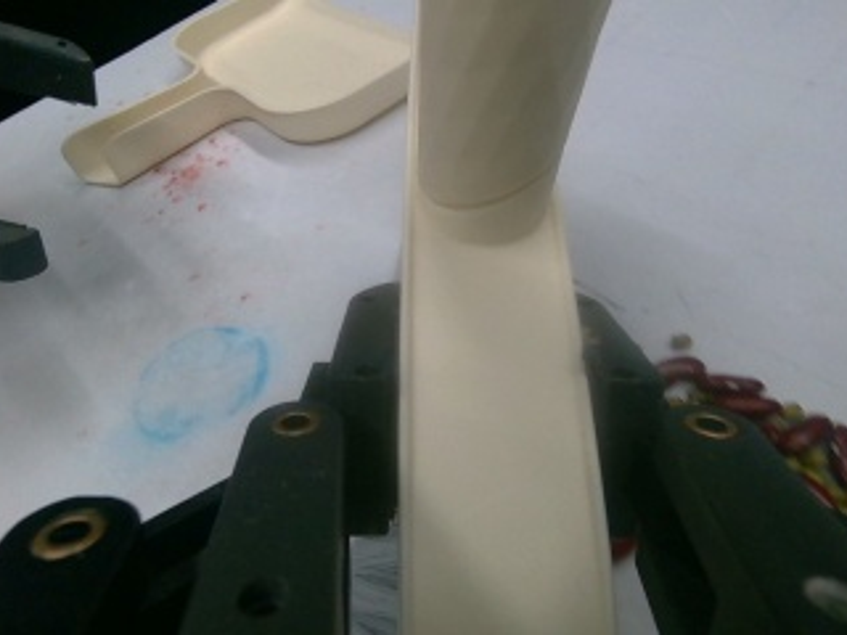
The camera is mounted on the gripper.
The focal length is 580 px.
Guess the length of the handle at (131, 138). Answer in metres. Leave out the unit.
0.088

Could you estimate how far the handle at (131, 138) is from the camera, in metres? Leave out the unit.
0.275

